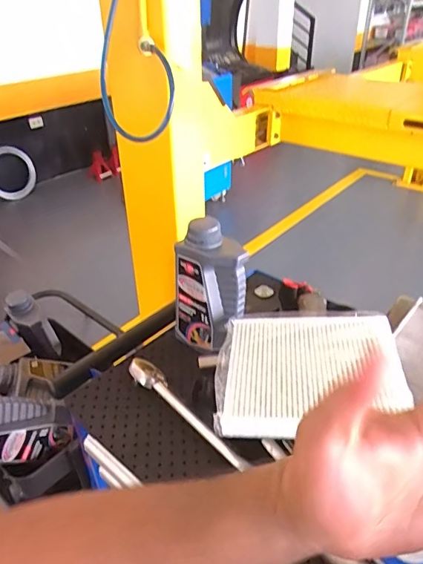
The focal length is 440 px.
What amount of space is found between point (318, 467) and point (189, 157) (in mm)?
1125

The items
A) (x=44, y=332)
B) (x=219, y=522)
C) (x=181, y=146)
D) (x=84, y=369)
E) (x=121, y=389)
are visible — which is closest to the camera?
(x=219, y=522)

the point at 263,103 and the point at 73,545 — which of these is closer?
the point at 73,545

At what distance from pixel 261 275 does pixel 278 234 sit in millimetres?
2087

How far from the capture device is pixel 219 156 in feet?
4.494

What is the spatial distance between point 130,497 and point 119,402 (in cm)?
35.7

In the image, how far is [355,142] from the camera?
147.0 cm

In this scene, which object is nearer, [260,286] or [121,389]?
[121,389]

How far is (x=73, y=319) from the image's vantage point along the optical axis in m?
2.037

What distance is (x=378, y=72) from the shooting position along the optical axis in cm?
236.7

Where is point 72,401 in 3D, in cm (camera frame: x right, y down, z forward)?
(-19.5, 16.8, 61.8)

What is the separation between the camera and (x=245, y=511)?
9.96 inches

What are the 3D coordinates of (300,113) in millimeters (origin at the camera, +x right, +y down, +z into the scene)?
(304, -572, 1502)

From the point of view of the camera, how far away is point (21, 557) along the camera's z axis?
27.4 cm

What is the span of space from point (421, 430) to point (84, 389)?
1.683 feet

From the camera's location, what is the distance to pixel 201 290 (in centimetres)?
64.1

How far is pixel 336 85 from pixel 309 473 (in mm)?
1866

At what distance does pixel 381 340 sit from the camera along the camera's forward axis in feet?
1.881

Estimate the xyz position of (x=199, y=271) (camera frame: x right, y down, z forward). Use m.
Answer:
(-0.016, -0.014, 0.630)

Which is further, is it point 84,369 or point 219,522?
point 84,369

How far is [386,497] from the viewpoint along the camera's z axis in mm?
229

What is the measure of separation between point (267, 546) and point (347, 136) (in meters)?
1.437

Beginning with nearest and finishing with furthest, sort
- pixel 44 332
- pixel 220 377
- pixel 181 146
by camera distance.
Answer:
pixel 220 377
pixel 44 332
pixel 181 146
